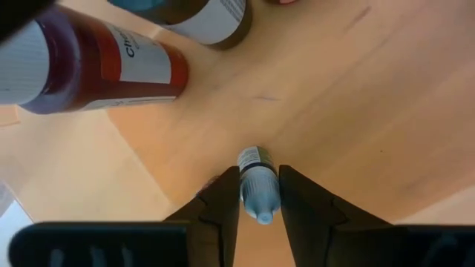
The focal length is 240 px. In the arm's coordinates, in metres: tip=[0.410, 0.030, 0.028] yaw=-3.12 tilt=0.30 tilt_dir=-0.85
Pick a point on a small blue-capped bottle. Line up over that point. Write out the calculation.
Small blue-capped bottle: at (257, 193)
Going straight down, the gripper lands at: (261, 177)
Error right in the picture: about -0.001 m
Error up in the picture: about -0.002 m
Picture right, in the arm's axes = (cos(yaw), sin(yaw)) = (cos(-3.12), sin(-3.12)) = (-1.000, -0.022)
Picture up, in the arm's axes = (-sin(yaw), cos(yaw)) = (0.022, -1.000)
Move = error right * picture right + error up * picture up = -0.001 * (-1.000, -0.022) + (-0.002) * (0.022, -1.000) = (0.001, 0.002) m
New position = tip + move = (0.410, 0.030) + (0.001, 0.002) = (0.411, 0.032) m
Length of the move = sqrt(0.001^2 + 0.002^2) = 0.002 m
Lined up to begin with (within 0.02 m)? 0.002 < 0.02, so yes
